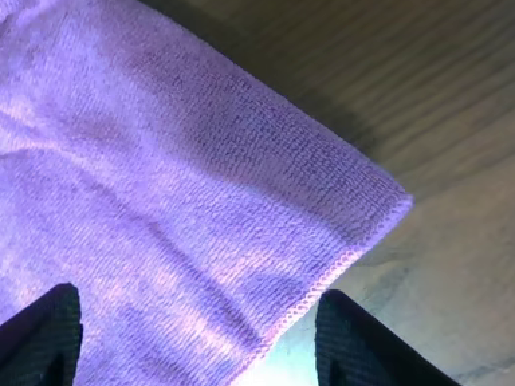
Input: whats the distance to the purple cloth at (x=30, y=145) from the gripper fingers
1. 14.0 centimetres 2. 21.1 centimetres 3. 47.7 centimetres 4. 31.7 centimetres
Output: 1
